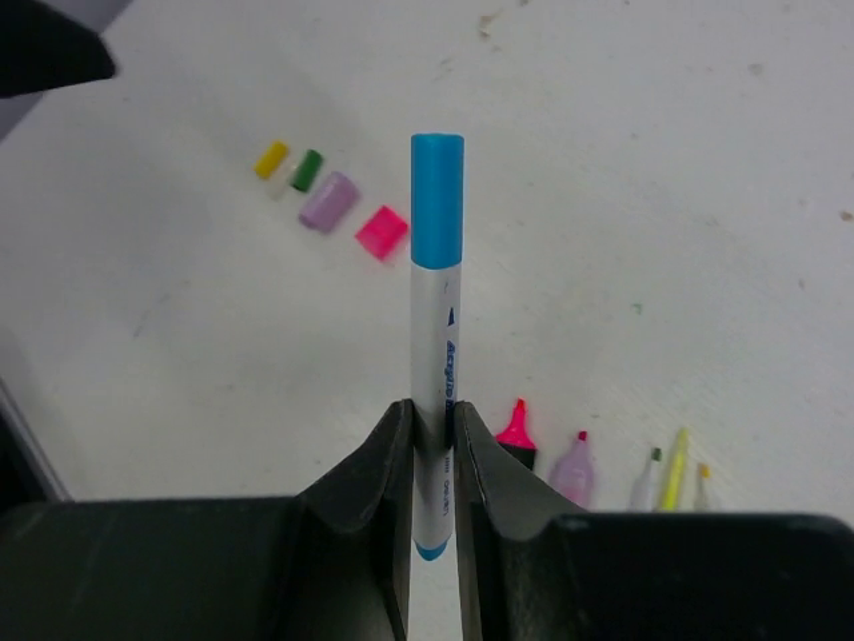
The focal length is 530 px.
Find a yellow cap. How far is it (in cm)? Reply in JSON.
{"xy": [264, 166], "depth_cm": 39.3}
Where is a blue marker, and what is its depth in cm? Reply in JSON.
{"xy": [437, 152], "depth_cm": 11.3}
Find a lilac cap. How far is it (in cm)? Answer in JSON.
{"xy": [336, 194], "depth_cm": 36.1}
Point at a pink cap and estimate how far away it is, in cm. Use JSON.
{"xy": [380, 234], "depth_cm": 35.1}
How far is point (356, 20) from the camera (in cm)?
40.8
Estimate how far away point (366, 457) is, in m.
0.10
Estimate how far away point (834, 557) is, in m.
0.03
